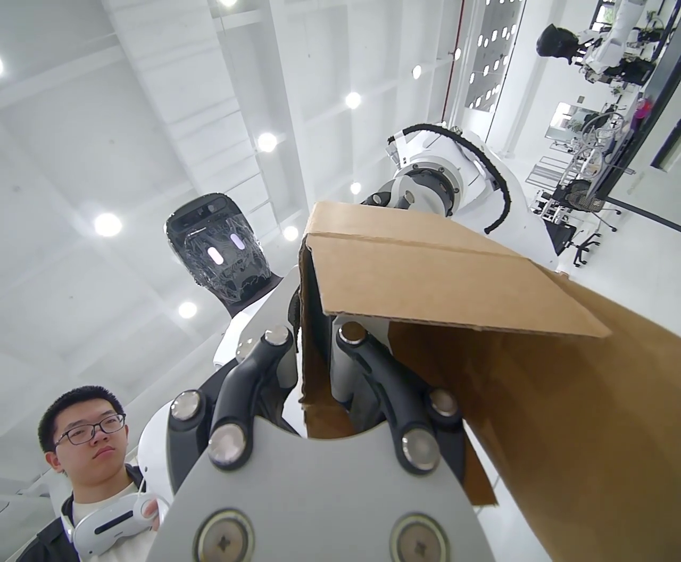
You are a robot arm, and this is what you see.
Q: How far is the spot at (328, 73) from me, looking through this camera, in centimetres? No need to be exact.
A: 317 cm
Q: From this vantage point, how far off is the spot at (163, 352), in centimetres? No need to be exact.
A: 314 cm
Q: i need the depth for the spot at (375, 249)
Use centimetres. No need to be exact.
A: 10 cm
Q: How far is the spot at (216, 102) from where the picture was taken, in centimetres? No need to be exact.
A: 243 cm
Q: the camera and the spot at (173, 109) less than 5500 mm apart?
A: yes
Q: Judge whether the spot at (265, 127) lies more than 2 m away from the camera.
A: yes
